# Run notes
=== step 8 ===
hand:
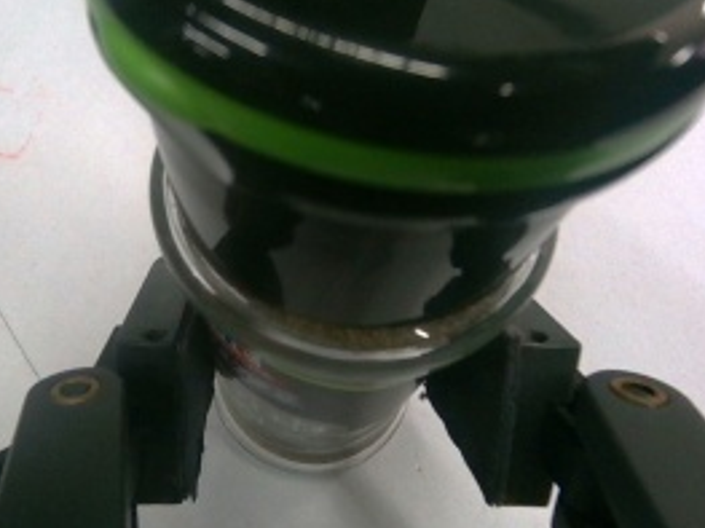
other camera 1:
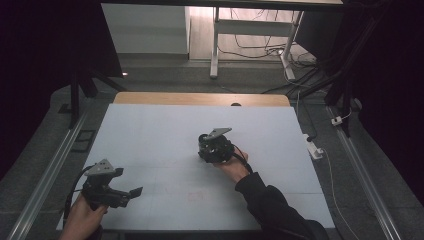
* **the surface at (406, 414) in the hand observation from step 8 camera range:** 12.7 cm
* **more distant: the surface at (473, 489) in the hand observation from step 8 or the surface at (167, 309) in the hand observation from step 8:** the surface at (473, 489) in the hand observation from step 8
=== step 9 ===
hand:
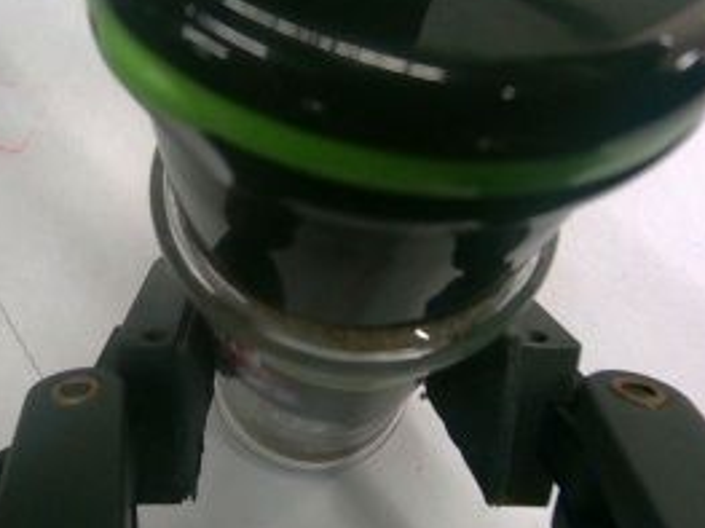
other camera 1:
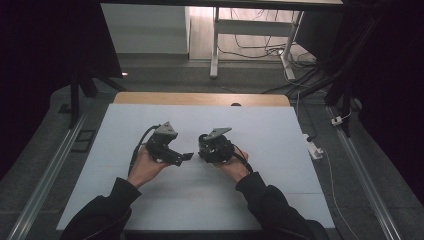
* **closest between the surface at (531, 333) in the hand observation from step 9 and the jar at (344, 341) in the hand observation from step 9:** the jar at (344, 341) in the hand observation from step 9
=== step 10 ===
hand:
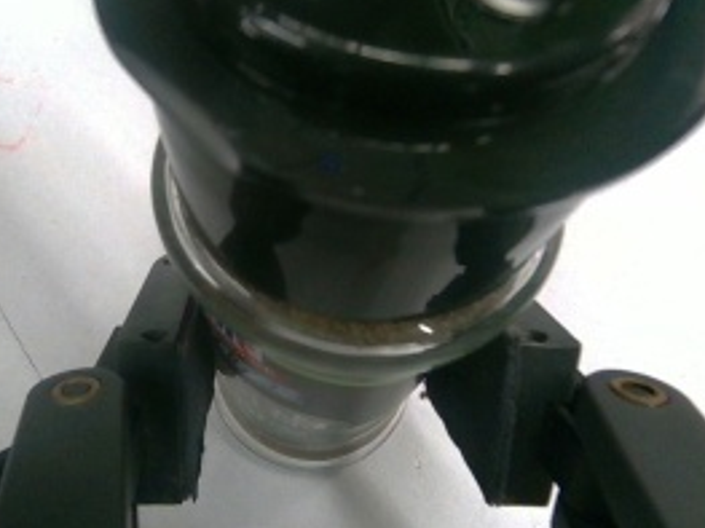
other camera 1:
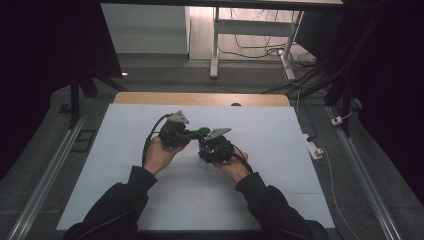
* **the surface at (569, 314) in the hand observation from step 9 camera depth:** 14.5 cm
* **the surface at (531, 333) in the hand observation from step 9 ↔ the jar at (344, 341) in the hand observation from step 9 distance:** 3.7 cm
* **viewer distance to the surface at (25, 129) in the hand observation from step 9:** 14.9 cm
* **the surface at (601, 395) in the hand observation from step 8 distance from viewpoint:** 7.1 cm
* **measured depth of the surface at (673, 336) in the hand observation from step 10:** 14.7 cm
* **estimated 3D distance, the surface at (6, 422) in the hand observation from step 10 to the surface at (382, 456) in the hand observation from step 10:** 7.9 cm
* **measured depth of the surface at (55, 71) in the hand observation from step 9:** 15.9 cm
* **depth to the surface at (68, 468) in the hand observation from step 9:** 4.7 cm
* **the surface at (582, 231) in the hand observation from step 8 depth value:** 15.7 cm
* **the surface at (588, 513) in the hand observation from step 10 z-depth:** 6.9 cm
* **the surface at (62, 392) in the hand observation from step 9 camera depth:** 5.7 cm
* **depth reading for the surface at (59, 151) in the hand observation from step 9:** 14.7 cm
